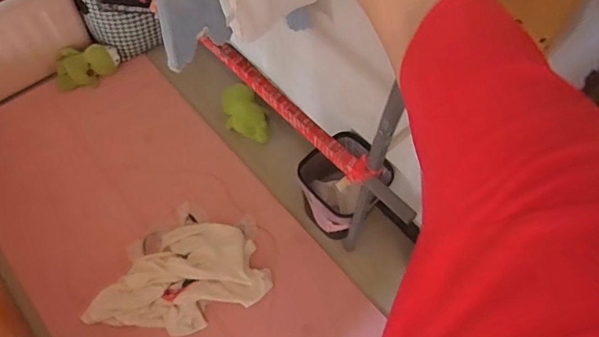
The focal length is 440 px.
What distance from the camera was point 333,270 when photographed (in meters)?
1.369

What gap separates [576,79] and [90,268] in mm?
1356

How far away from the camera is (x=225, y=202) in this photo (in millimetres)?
1477

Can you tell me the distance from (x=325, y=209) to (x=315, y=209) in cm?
3.6

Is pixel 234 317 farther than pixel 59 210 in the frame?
No

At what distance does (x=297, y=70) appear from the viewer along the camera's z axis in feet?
4.717

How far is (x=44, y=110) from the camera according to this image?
5.350 feet

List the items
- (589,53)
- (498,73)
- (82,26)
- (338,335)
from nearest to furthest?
(498,73)
(589,53)
(338,335)
(82,26)

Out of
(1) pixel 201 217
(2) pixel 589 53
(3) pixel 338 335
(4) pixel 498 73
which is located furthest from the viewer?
(1) pixel 201 217

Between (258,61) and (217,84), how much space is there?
241mm

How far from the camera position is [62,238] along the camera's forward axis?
140.8cm

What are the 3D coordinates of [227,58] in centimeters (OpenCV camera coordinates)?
(-17.3, -26.6, 106.2)

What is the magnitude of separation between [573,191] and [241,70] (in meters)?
0.915

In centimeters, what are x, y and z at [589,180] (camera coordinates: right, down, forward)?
(12.8, 0.5, 19.4)

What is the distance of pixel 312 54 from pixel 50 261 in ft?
3.358

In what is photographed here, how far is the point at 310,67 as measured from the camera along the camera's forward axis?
135.3cm

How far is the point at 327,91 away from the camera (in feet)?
4.444

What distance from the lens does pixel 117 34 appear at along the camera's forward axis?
165.3cm

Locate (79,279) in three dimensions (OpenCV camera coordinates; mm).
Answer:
(-674, 341, 1346)

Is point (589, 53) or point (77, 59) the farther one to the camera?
point (77, 59)

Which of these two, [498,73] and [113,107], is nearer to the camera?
[498,73]

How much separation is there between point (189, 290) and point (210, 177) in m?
0.394

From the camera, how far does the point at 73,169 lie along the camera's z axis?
5.104 feet
